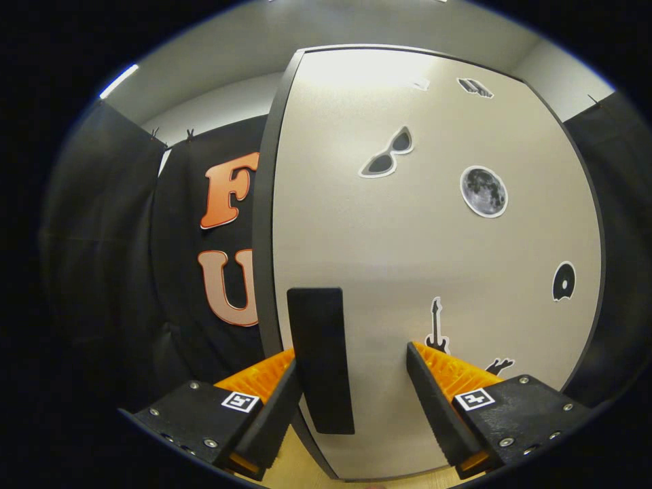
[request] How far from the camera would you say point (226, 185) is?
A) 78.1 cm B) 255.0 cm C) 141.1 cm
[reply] A) 78.1 cm
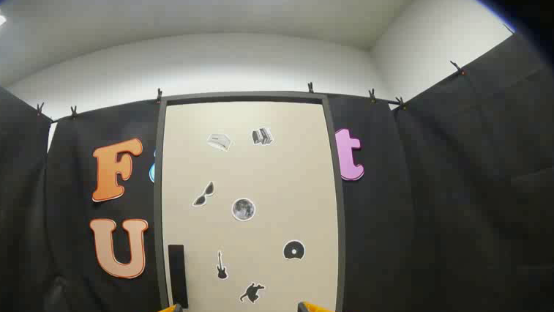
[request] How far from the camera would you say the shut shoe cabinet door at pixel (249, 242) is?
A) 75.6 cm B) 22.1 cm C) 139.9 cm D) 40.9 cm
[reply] D) 40.9 cm
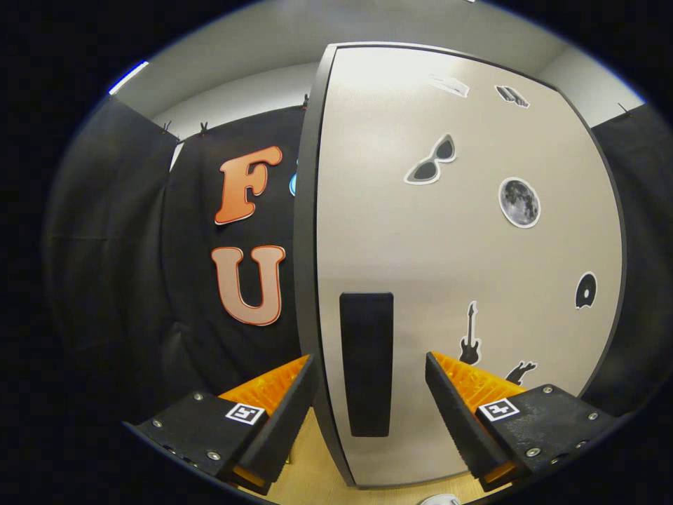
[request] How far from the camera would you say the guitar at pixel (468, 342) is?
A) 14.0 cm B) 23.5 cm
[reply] A) 14.0 cm
